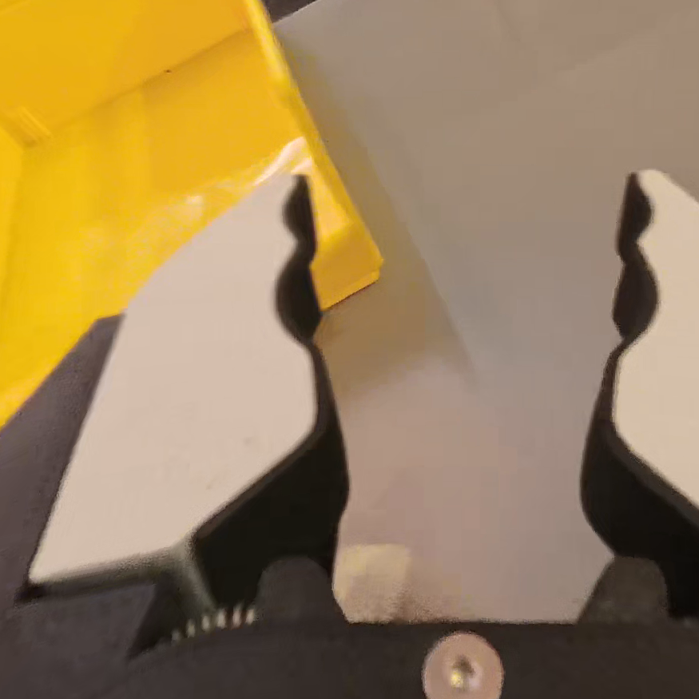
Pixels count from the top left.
As the crow flies, the surface at column 265, row 276 to the surface at column 164, row 196 is 0.289 metres.
In this image, the depth of the surface at column 265, row 276 is roughly 0.099 metres.
The distance from the camera to the surface at column 331, row 55 is 0.373 metres.
Measured from the camera, the surface at column 441, row 247 is 0.261 metres away.
The camera sees the surface at column 164, row 196 at a depth of 0.365 metres.
The straight-line distance between the surface at column 239, row 469 and the surface at column 617, row 283 is 0.179 metres.
